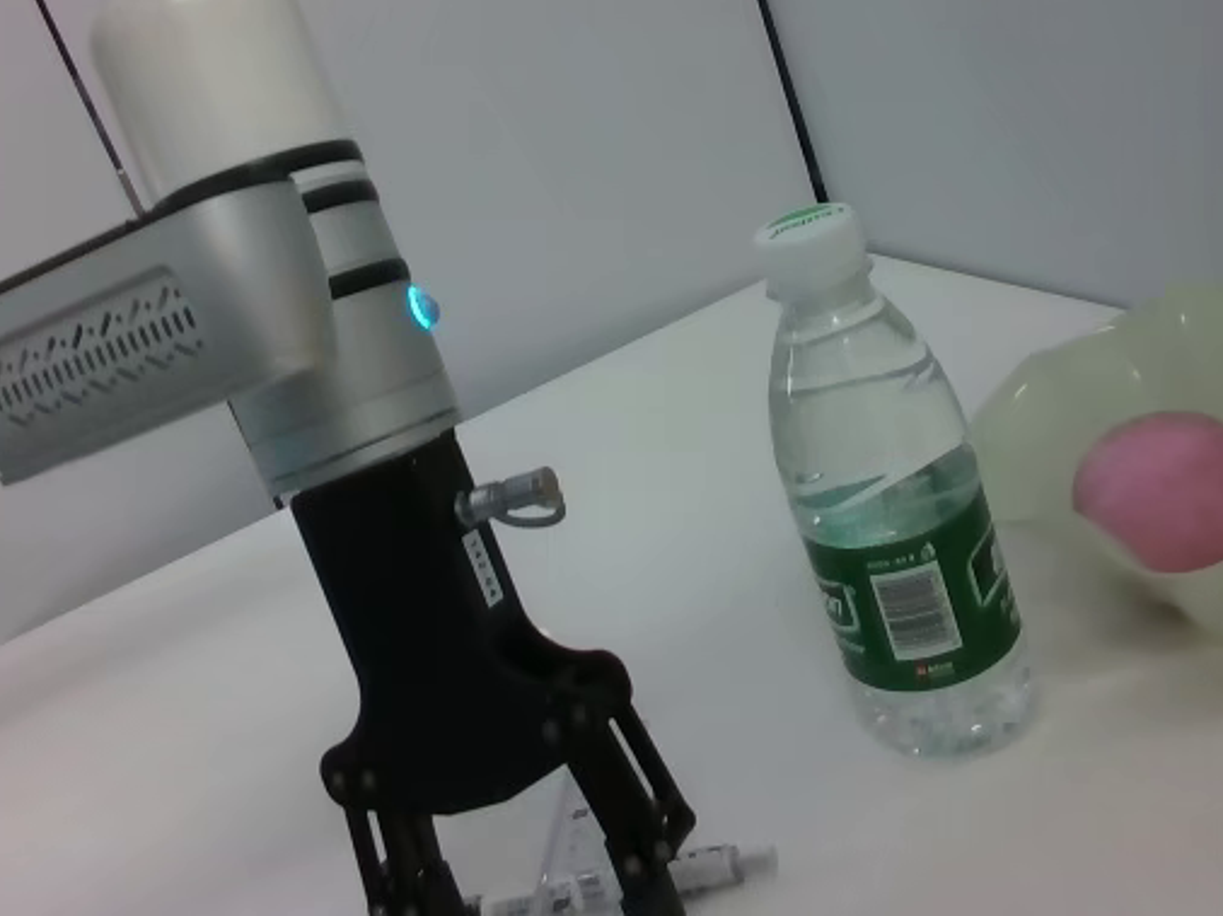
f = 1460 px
how long the bottle in real life roughly 0.185 metres
Judging by the image, how wide do you think the bottle is? roughly 0.059 metres
Let me know the depth of the bottle. roughly 0.441 metres
